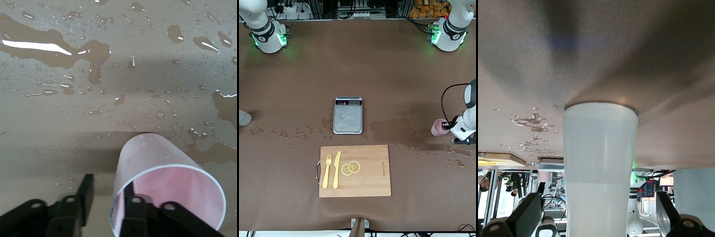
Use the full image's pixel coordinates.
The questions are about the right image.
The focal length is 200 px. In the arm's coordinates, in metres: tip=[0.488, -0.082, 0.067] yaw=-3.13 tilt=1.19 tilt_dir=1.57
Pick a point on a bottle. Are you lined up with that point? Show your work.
Bottle: pixel (600, 167)
Where the gripper would land, going straight down: (602, 111)
Gap right in the image: about 0.001 m
Gap up in the image: about 0.018 m (measured in the arm's xy plane; from this camera angle, the point appears below the landing spot)
Image right, in the arm's axes = (cos(yaw), sin(yaw)) = (cos(-3.13), sin(-3.13)) = (-1.000, -0.012)
Image up, in the arm's axes = (-sin(yaw), cos(yaw)) = (0.012, -1.000)
Move = gap right * image right + gap up * image up = 0.001 * (-1.000, -0.012) + 0.018 * (0.012, -1.000) = (-0.001, -0.018) m
Target = tip + move = (0.488, -0.082) + (-0.001, -0.018) = (0.487, -0.100) m
Distance to move = sqrt((-0.001)^2 + (-0.018)^2) = 0.018 m
Lined up (within 0.02 m)? 0.018 < 0.02, so yes
